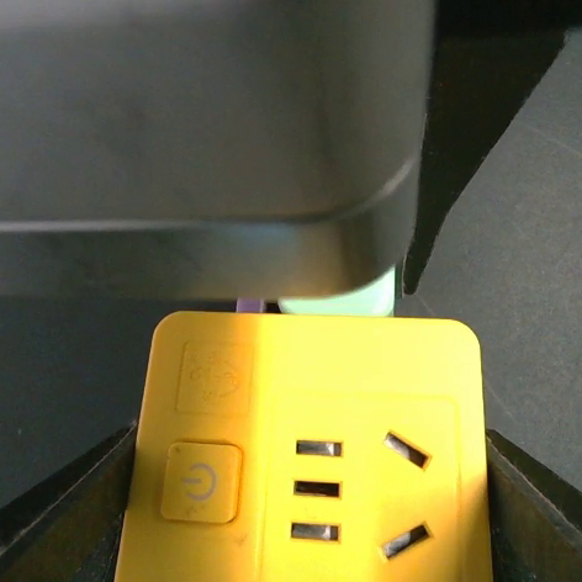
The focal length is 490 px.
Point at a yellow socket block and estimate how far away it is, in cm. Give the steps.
Position in the image: (311, 446)
Edges: (137, 447), (483, 447)
Size in the image = 483 - 137 = 346 px
True size ≈ 5.7 cm
Distance from the camera = focal length * true size / size in the image = 490 * 5.7 / 346 = 8.1 cm
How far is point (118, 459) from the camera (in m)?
0.081
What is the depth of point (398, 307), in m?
0.185
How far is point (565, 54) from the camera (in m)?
0.198
